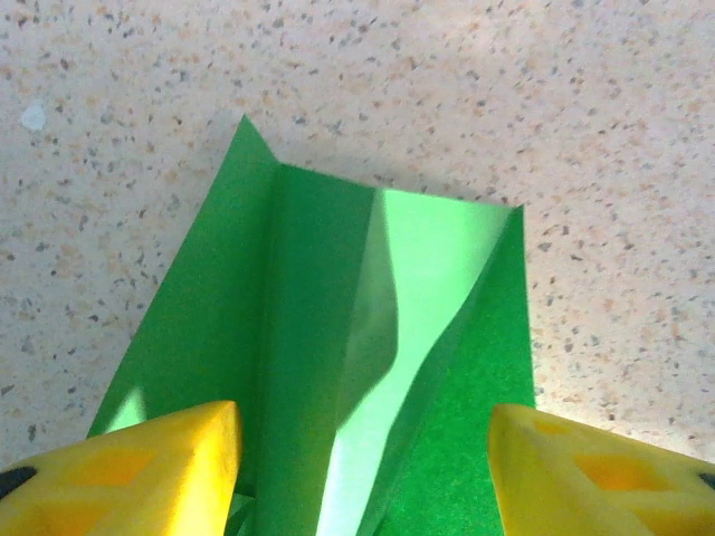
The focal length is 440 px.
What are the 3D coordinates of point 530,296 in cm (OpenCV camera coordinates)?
(5.8, 1.0, 14.6)

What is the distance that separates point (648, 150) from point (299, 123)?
12.7cm

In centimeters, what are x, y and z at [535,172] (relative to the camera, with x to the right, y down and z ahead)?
(6.2, -3.3, 15.1)

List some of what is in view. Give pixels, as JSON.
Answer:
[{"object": "paper", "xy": [336, 334]}]

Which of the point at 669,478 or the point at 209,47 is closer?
the point at 669,478

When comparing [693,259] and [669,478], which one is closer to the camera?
[669,478]

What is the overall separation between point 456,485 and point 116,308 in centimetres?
11.5

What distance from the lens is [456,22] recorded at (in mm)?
155

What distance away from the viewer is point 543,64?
15.7cm

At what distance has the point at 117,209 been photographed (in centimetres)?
13.3

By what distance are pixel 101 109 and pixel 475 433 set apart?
0.507 feet

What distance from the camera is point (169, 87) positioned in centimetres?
14.0

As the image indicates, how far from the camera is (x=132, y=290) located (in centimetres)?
13.1

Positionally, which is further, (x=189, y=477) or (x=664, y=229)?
(x=664, y=229)

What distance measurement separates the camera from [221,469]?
8.4cm

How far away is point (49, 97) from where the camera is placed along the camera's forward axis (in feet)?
0.443

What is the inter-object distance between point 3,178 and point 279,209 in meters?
0.084

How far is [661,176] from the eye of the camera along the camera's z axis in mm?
157
